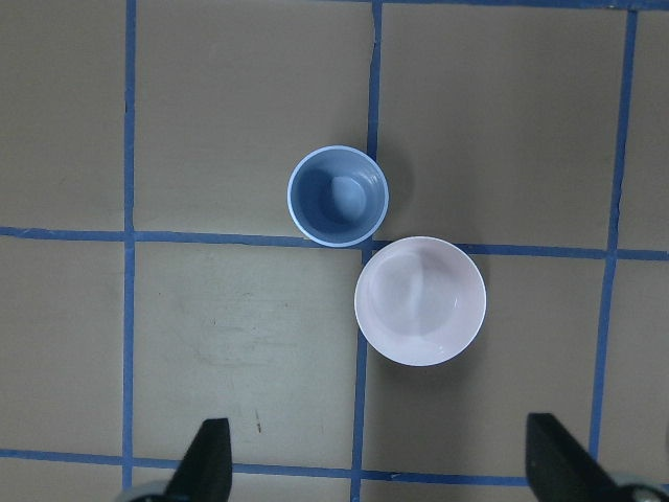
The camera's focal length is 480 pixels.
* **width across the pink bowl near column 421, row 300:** 12.4 cm.
